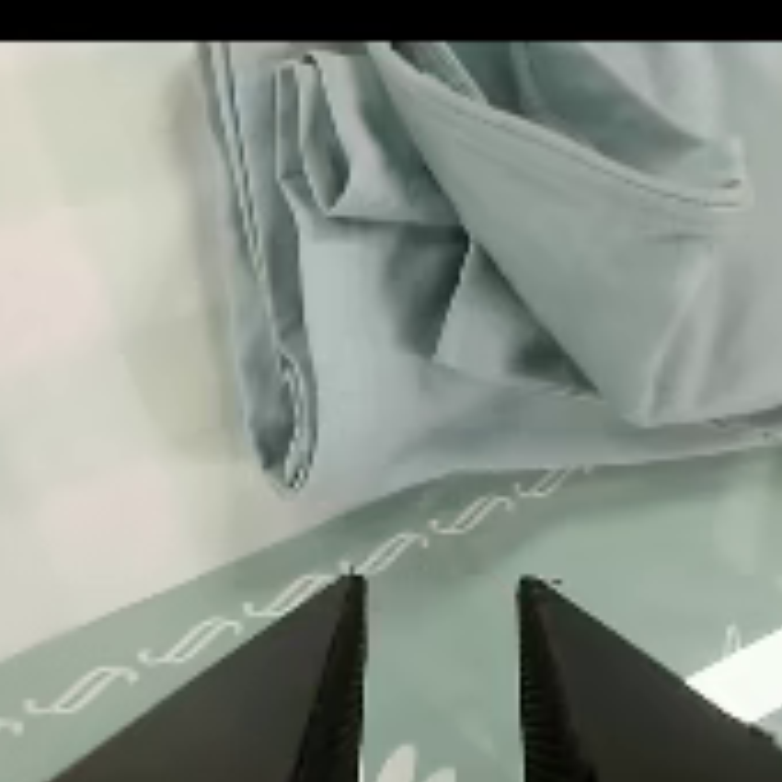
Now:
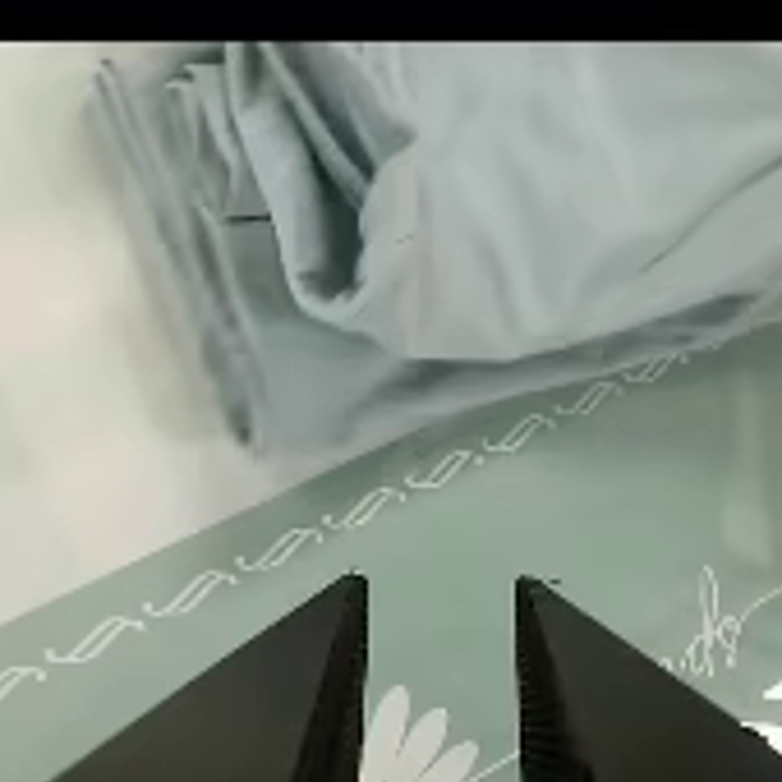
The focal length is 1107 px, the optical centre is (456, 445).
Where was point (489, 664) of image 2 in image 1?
[502, 724]
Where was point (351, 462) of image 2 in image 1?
[375, 502]
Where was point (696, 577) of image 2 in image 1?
[720, 636]
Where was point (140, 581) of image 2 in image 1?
[136, 626]
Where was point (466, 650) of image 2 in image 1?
[479, 709]
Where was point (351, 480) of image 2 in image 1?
[373, 522]
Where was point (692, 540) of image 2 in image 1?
[719, 598]
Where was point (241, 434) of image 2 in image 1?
[259, 468]
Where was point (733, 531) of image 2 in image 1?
[761, 589]
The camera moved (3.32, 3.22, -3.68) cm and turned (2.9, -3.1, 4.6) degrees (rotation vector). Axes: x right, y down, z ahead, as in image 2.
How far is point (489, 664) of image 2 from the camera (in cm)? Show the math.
Match in image 1: (502, 724)
Lens distortion: small
Corrected for the turn = (502, 724) rotated by (-2.9, 3.1, -4.6) degrees = (588, 779)
Disparity in y = 779 − 664 = 115 px
Pixels from centre = 779 − 445 = 334 px
Depth = (focal length × move down − pixels from centre × move ahead) ÷ disparity = (1107 × 3.22 − 334 × (-3.68)) ÷ 115 = (3564.54 − (-1229.12)) ÷ 115 = 4793.66 ÷ 115 = 41.7 cm
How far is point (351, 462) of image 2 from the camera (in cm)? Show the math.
Match in image 1: (375, 502)
Lens distortion: small
Corrected for the turn = (375, 502) rotated by (-2.9, 3.1, -4.6) degrees = (442, 562)
Disparity in y = 562 − 462 = 100 px
Pixels from centre = 562 − 445 = 117 px
Depth = (focal length × move down − pixels from centre × move ahead) ÷ disparity = (1107 × 3.22 − 117 × (-3.68)) ÷ 100 = (3564.54 − (-430.56)) ÷ 100 = 3995.1 ÷ 100 = 40.0 cm
